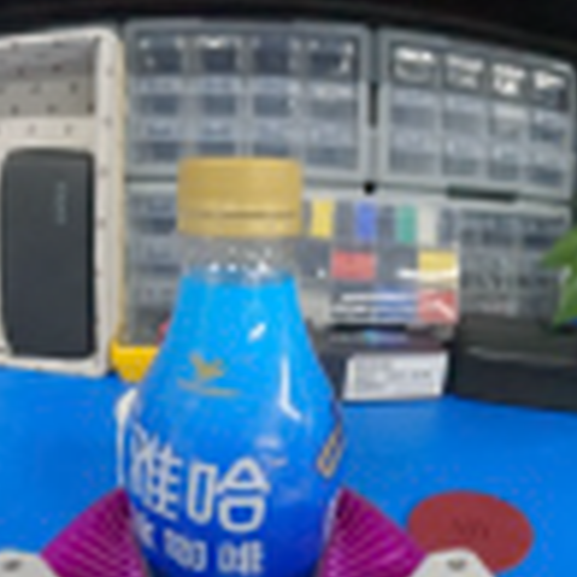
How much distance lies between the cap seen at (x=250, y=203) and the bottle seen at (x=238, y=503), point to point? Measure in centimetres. 6.3 centimeters
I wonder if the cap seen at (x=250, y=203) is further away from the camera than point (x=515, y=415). no
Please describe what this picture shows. A blue bottle with a gold cap stands at a blue work surface between purple ribbed gripper fingers, with grey storage drawers, boxes and a flat red disc around it.
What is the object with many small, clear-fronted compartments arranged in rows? It is a set of grey storage drawers.
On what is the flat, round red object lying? On the blue surface.
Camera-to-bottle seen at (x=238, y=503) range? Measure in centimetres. 9.8 centimeters
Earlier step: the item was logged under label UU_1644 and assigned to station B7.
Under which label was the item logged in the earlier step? The item was logged under label UU_1644.
